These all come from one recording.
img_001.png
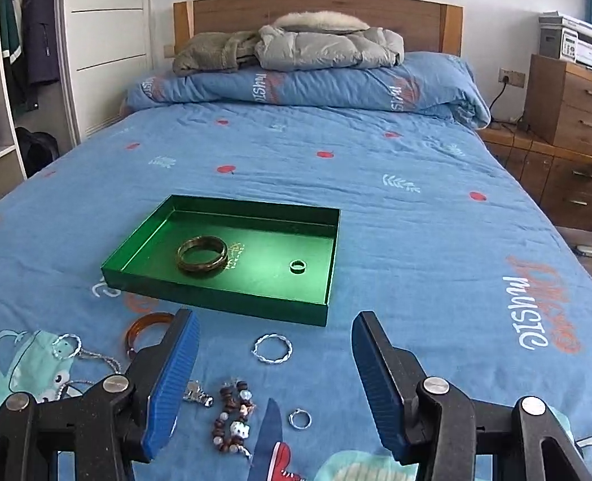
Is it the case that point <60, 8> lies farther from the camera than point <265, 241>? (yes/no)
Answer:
yes
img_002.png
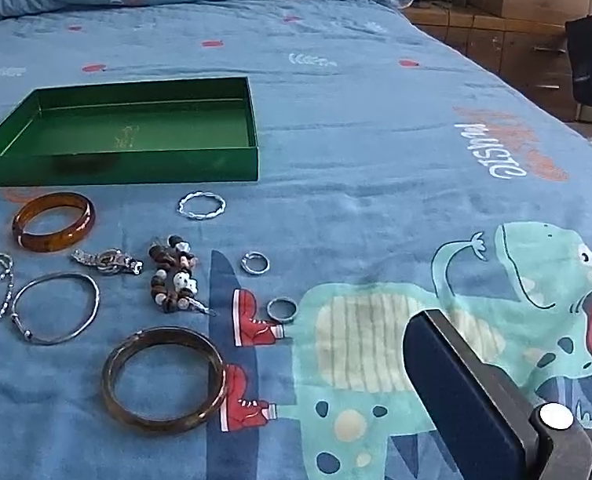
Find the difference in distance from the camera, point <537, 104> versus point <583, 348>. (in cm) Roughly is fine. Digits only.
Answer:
153
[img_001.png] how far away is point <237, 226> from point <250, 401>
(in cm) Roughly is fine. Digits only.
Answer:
31
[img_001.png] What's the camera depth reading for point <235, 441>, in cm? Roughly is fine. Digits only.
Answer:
26
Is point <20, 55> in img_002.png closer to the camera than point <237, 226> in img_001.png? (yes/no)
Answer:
no
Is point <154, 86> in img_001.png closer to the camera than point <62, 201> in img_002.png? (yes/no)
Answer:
no
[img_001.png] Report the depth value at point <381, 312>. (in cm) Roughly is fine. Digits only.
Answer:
41
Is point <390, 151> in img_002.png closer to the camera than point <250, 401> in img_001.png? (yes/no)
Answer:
no
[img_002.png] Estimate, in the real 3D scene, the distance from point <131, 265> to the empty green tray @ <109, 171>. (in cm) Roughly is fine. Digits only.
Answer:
13
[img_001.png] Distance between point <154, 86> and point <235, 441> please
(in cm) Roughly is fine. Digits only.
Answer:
147
